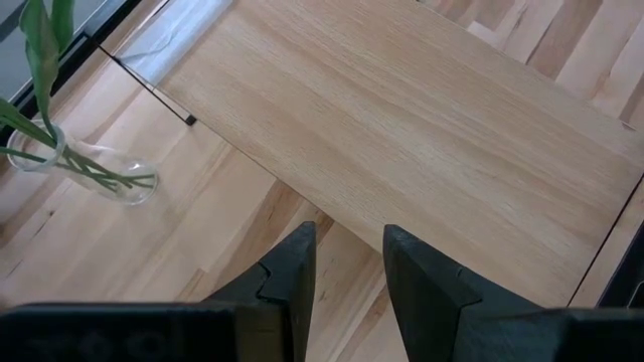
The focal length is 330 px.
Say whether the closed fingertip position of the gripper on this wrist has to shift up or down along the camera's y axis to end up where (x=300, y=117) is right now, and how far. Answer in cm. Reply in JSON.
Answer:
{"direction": "up", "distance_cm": 7.3}

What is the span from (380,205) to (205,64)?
0.616 ft

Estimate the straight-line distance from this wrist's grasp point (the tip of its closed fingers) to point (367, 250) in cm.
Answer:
28.3

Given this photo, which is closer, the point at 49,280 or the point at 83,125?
the point at 49,280

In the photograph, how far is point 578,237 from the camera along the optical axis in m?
0.235

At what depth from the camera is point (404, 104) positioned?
0.865ft

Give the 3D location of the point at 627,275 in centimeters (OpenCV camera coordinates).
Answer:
(28.5, 8.6, 30.4)

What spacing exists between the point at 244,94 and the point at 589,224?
0.283 metres

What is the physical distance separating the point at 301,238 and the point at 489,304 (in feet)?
0.159

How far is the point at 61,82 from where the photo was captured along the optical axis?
43.6 centimetres

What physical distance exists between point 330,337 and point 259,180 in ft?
0.658

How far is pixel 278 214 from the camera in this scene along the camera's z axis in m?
0.394

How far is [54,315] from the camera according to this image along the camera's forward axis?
0.034 meters

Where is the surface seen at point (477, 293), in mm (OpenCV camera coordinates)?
(30, 21, 63)

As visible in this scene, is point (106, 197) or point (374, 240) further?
point (106, 197)

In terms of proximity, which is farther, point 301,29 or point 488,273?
point 301,29

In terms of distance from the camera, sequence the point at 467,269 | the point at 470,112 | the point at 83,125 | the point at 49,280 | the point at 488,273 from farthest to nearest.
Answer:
1. the point at 83,125
2. the point at 49,280
3. the point at 470,112
4. the point at 488,273
5. the point at 467,269

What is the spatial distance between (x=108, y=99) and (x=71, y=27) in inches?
8.71

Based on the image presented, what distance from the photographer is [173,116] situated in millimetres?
425

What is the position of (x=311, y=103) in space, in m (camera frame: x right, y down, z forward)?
(-0.010, -0.066, 0.266)

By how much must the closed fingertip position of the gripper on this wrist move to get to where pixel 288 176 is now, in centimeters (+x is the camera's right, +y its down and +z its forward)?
(-3.8, -2.5, 14.5)

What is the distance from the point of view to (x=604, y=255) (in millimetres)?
232

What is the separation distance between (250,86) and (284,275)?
231 mm

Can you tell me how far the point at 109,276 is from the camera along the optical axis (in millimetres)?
383

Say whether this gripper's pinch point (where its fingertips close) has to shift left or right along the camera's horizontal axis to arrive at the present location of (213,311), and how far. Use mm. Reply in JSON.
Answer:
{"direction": "left", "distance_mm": 22}

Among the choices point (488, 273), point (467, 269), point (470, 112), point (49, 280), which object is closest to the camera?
point (467, 269)

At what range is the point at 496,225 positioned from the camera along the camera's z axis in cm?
24.0
